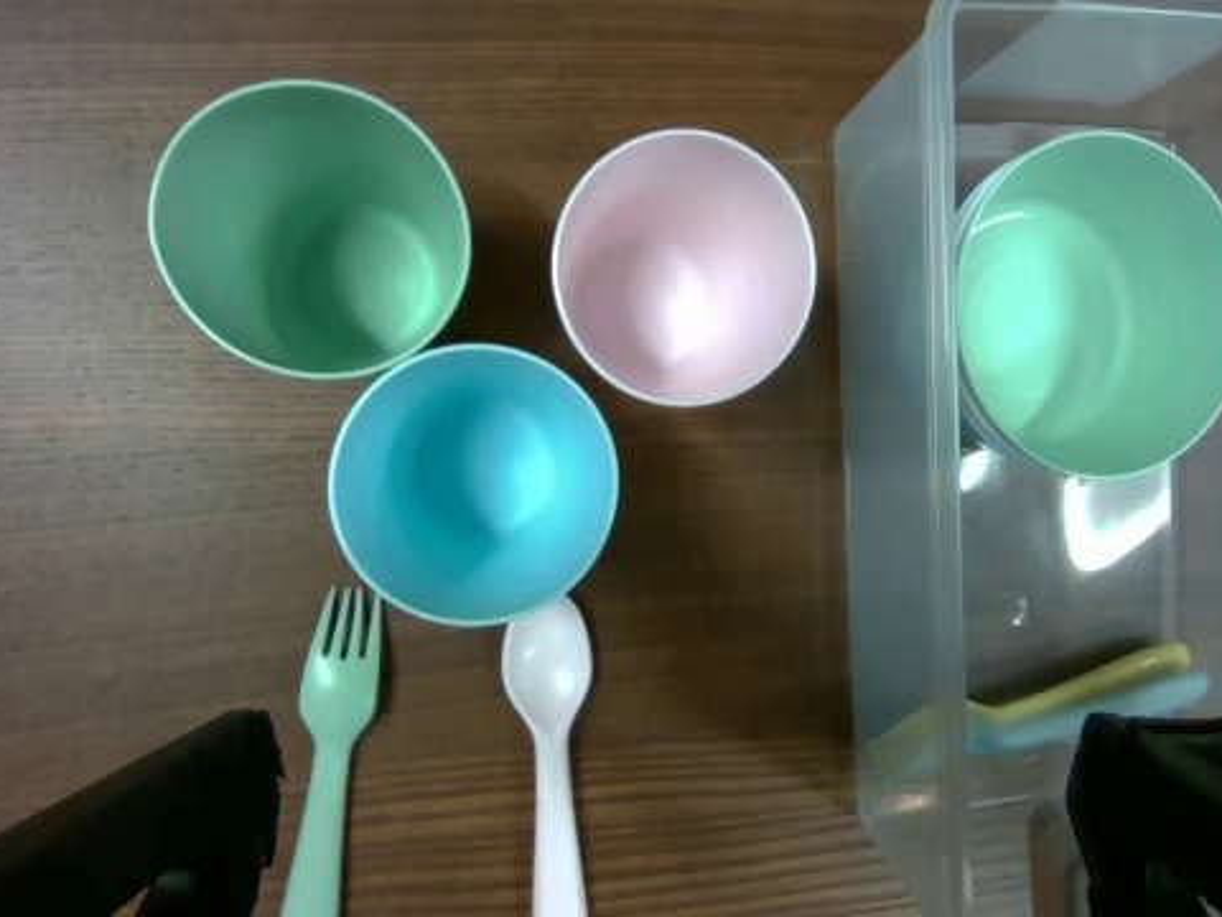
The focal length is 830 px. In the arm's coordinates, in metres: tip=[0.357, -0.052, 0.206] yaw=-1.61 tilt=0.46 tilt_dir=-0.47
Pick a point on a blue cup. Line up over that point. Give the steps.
Blue cup: at (477, 472)
Where the gripper would land: (574, 561)
Offset right in the picture ≈ -0.029 m
Offset up in the picture ≈ 0.020 m
Picture right, in the arm's axes = (cos(yaw), sin(yaw)) = (cos(-1.61), sin(-1.61)) = (-0.039, -0.999)
Picture up, in the arm's axes = (-sin(yaw), cos(yaw)) = (0.999, -0.039)
Move = offset right × picture right + offset up × picture up = -0.029 × (-0.039, -0.999) + 0.020 × (0.999, -0.039) = (0.021, 0.028) m
New position = tip + move = (0.357, -0.052) + (0.021, 0.028) = (0.378, -0.024) m
Distance to move = √(0.021² + 0.028²) = 0.035 m
Lined up before moving (within 0.02 m)? 0.035 ≥ 0.02, so no
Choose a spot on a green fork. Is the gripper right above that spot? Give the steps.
Green fork: at (347, 648)
Where the gripper would land: (574, 561)
Offset right in the picture ≈ -0.073 m
Offset up in the picture ≈ -0.043 m
Picture right, in the arm's axes = (cos(yaw), sin(yaw)) = (cos(-1.61), sin(-1.61)) = (-0.039, -0.999)
Picture up, in the arm's axes = (-sin(yaw), cos(yaw)) = (0.999, -0.039)
Move = offset right × picture right + offset up × picture up = -0.073 × (-0.039, -0.999) + (-0.043) × (0.999, -0.039) = (-0.040, 0.075) m
New position = tip + move = (0.357, -0.052) + (-0.040, 0.075) = (0.317, 0.023) m
Distance to move = √((-0.040)² + 0.075²) = 0.085 m
Lined up (within 0.02 m)? 0.085 ≥ 0.02, so no
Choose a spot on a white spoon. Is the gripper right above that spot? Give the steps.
White spoon: at (543, 648)
Where the gripper would land: (574, 561)
Offset right in the picture ≈ -0.005 m
Offset up in the picture ≈ -0.045 m
Picture right, in the arm's axes = (cos(yaw), sin(yaw)) = (cos(-1.61), sin(-1.61)) = (-0.039, -0.999)
Picture up, in the arm's axes = (-sin(yaw), cos(yaw)) = (0.999, -0.039)
Move = offset right × picture right + offset up × picture up = -0.005 × (-0.039, -0.999) + (-0.045) × (0.999, -0.039) = (-0.045, 0.007) m
New position = tip + move = (0.357, -0.052) + (-0.045, 0.007) = (0.312, -0.045) m
Distance to move = √((-0.045)² + 0.007²) = 0.046 m
Lined up (within 0.02 m)? 0.046 ≥ 0.02, so no
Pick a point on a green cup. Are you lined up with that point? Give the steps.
Green cup: at (1103, 271)
Where the gripper would land: (574, 561)
Offset right in the picture ≈ 0.215 m
Offset up in the picture ≈ 0.102 m
Picture right, in the arm's axes = (cos(yaw), sin(yaw)) = (cos(-1.61), sin(-1.61)) = (-0.039, -0.999)
Picture up, in the arm's axes = (-sin(yaw), cos(yaw)) = (0.999, -0.039)
Move = offset right × picture right + offset up × picture up = 0.215 × (-0.039, -0.999) + 0.102 × (0.999, -0.039) = (0.094, -0.219) m
New position = tip + move = (0.357, -0.052) + (0.094, -0.219) = (0.451, -0.271) m
Distance to move = √(0.094² + (-0.219)²) = 0.238 m
Lined up (within 0.02 m)? 0.238 ≥ 0.02, so no
